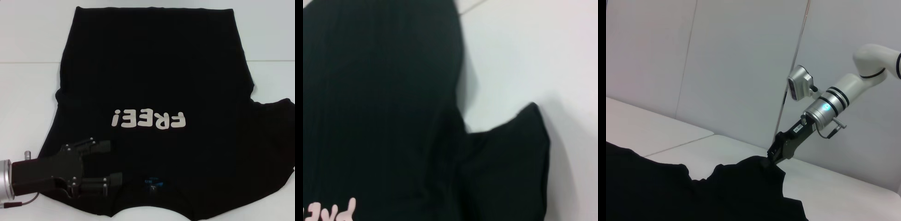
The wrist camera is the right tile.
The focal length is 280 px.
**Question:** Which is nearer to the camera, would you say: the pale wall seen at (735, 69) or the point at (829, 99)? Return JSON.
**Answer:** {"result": "point at (829, 99)"}

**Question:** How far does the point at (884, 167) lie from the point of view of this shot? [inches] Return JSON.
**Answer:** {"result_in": 30.4}

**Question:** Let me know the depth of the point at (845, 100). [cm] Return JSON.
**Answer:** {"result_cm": 58.3}

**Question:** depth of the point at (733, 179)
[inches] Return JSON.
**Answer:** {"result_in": 22.0}

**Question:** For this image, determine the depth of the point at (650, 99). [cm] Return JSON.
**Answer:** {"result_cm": 101.2}

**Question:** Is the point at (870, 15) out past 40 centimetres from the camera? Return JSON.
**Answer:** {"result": true}

